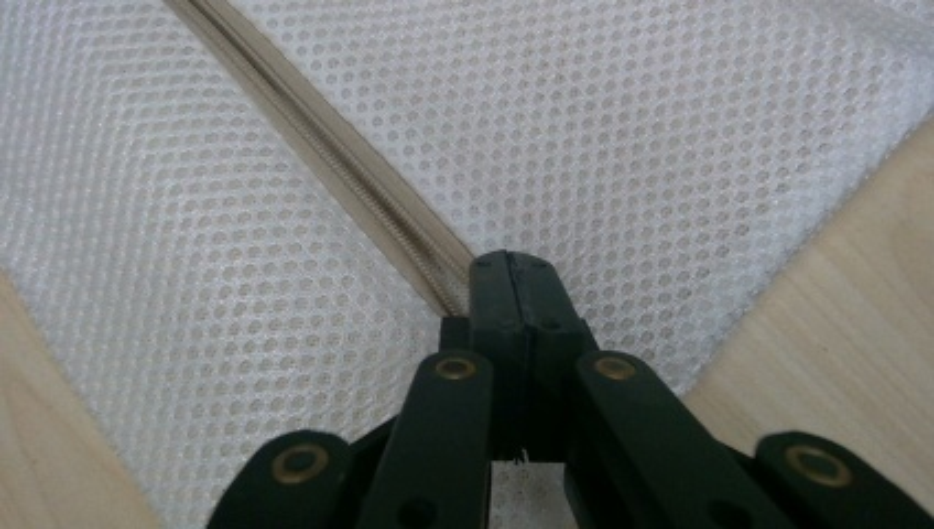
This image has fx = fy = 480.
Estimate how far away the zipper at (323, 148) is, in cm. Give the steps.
Physical size ≈ 1.2 cm
Edges: (308, 163), (349, 126)
Apparent size = √((349 − 308)² + (163 − 126)²) = 55 px
Distance = focal length × physical size ÷ apparent size = 480 × 1.2 ÷ 55 = 10.5 cm
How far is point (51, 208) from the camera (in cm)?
12.3
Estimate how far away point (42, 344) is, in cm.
11.9
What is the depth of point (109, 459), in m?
0.114
